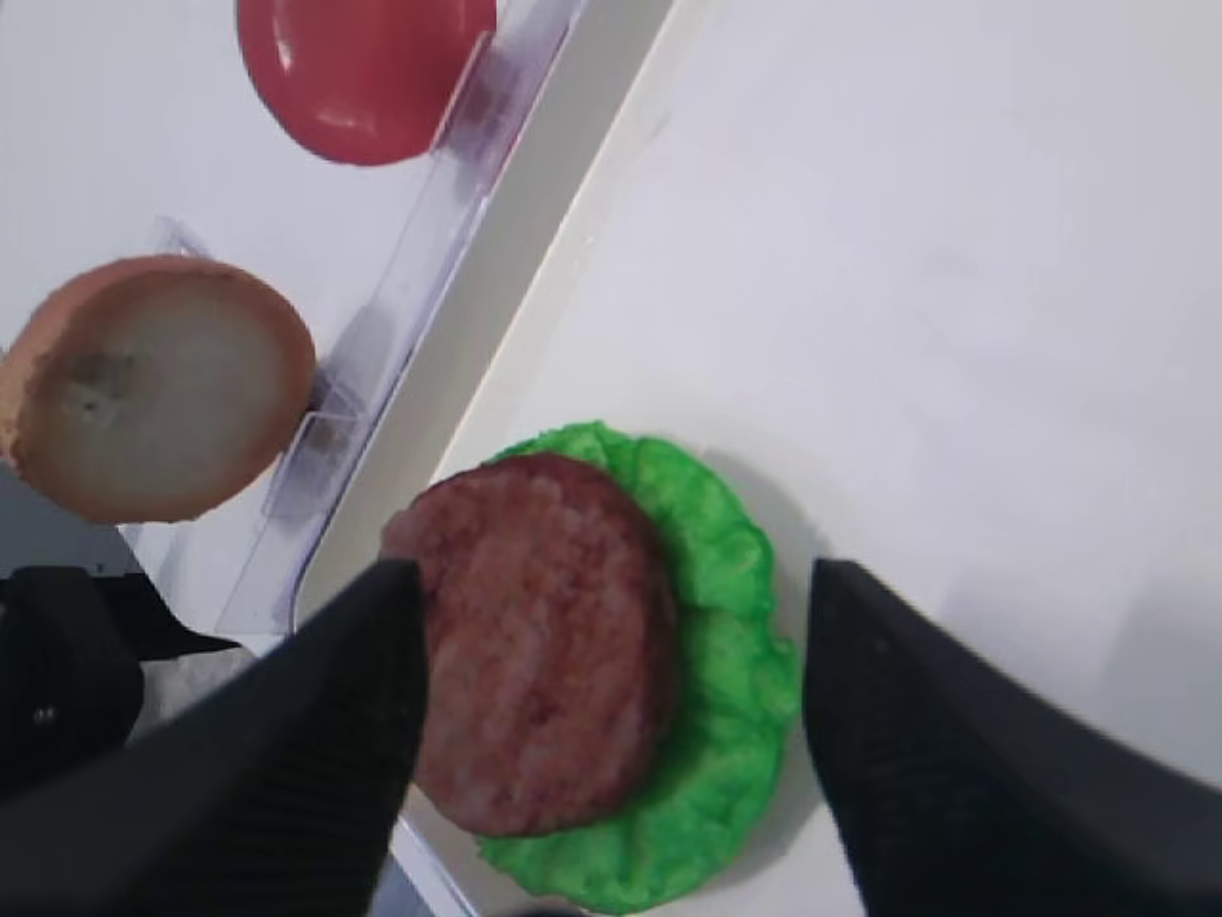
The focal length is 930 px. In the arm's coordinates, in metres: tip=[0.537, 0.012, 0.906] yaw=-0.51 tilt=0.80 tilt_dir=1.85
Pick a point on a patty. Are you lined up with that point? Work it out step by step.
Patty: pixel (554, 648)
Where the gripper would land, going straight down: (904, 601)
Offset right in the picture ≈ -0.063 m
Offset up in the picture ≈ -0.011 m
Picture right, in the arm's axes = (cos(yaw), sin(yaw)) = (cos(-0.51), sin(-0.51)) = (0.873, -0.488)
Picture up, in the arm's axes = (-sin(yaw), cos(yaw)) = (0.488, 0.873)
Move = offset right · picture right + offset up · picture up = -0.063 · (0.873, -0.488) + (-0.011) · (0.488, 0.873) = (-0.060, 0.021) m
New position = tip + move = (0.537, 0.012) + (-0.060, 0.021) = (0.477, 0.033) m
Length of the move = √((-0.060)² + 0.021²) = 0.064 m
Lined up (within 0.02 m)? 0.064 ≥ 0.02, so no
